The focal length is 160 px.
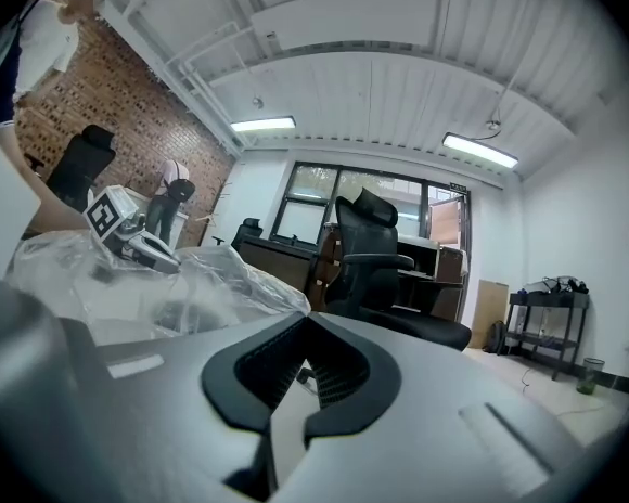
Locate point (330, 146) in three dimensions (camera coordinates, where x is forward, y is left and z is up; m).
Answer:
(2.588, -0.295, 1.869)

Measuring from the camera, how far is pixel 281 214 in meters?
2.999

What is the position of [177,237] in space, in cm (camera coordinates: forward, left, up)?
(200.0, 204.7, 16.5)

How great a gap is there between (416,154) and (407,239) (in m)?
2.010

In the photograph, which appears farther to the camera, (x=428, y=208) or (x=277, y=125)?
(x=428, y=208)

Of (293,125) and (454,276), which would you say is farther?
(293,125)

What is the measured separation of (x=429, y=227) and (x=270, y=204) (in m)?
2.911

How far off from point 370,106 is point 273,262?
2.448m

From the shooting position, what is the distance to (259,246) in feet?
5.096

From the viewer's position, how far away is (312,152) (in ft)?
9.082

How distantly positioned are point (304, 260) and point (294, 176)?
234.0 cm

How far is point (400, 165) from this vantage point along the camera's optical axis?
2427 mm

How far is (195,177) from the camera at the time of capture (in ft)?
7.807

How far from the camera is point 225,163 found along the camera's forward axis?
2912 millimetres

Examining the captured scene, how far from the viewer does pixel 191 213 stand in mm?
2516

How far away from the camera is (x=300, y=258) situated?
1.445 meters

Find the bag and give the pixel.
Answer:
[157, 291]

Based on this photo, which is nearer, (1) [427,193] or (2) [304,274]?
(2) [304,274]
